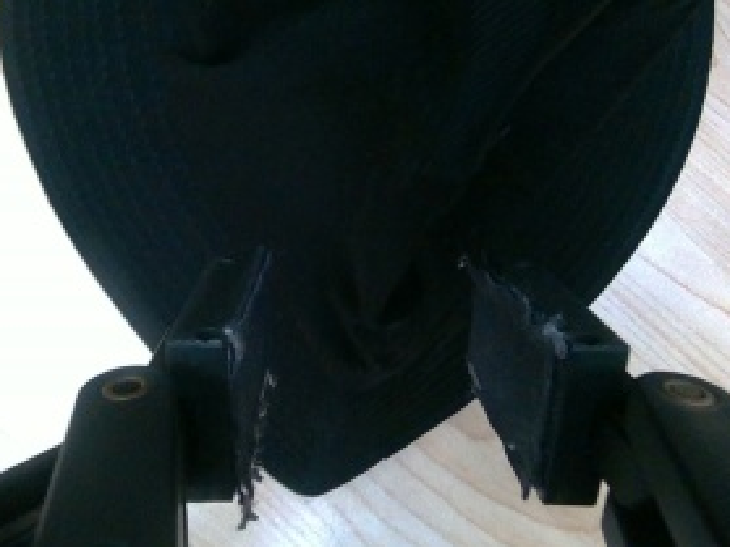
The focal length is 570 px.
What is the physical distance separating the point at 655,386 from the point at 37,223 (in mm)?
191

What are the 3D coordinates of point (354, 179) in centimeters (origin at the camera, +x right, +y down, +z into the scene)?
(-0.4, -3.2, 19.4)

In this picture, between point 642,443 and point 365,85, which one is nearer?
point 642,443

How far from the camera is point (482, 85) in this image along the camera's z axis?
0.643 feet

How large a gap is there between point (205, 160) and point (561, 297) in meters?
0.135

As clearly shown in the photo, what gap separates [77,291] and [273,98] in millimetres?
95

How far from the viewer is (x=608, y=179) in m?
0.211

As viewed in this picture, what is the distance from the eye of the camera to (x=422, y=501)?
0.209 meters

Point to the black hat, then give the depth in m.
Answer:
[349,153], 0.194 m

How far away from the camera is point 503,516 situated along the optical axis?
21.4 cm

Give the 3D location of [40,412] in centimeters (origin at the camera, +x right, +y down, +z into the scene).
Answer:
(-11.3, 4.8, 18.8)

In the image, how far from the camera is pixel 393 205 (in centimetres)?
19.6

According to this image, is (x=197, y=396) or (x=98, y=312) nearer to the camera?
(x=197, y=396)

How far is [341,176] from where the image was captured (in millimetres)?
194

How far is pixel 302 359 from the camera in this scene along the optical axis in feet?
0.611

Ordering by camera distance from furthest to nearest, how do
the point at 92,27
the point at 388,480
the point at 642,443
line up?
the point at 388,480, the point at 92,27, the point at 642,443

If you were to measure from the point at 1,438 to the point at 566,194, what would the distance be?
0.706 ft

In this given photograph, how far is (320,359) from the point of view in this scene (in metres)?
0.188
